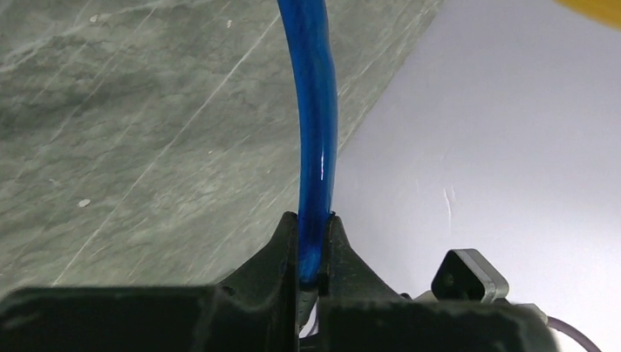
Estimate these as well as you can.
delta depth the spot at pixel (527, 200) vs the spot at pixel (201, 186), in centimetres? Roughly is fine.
approximately 28 cm

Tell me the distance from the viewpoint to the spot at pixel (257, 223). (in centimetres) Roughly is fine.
approximately 53 cm

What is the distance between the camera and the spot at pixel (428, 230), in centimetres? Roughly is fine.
approximately 68 cm

